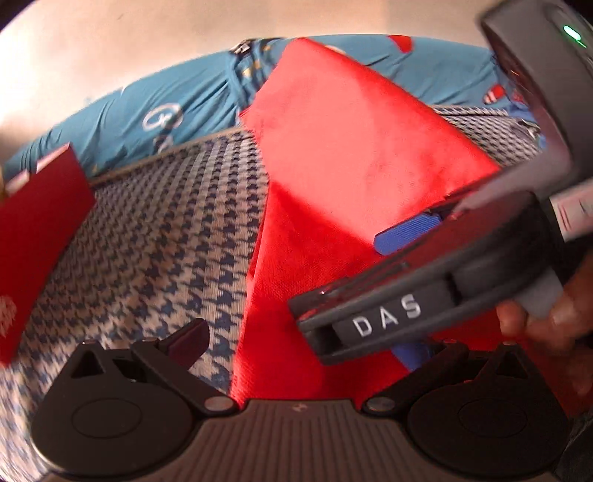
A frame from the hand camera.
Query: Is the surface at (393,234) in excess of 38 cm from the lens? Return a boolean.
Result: false
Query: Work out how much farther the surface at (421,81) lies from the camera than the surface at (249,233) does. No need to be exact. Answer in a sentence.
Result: Compared with the surface at (249,233), the surface at (421,81) is farther from the lens by 18 cm.
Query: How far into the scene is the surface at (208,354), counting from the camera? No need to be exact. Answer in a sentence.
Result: The distance from the camera to the surface at (208,354) is 16 cm.
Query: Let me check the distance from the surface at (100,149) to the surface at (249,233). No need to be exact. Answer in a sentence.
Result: The vector from the surface at (100,149) to the surface at (249,233) has a length of 43 cm.
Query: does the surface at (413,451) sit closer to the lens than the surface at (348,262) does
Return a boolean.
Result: true
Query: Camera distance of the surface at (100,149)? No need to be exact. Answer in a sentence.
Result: Seen from the camera, the surface at (100,149) lies at a depth of 42 cm.
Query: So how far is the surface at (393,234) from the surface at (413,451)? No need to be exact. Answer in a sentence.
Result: Measured in 3D, the distance from the surface at (393,234) to the surface at (413,451) is 17 cm.
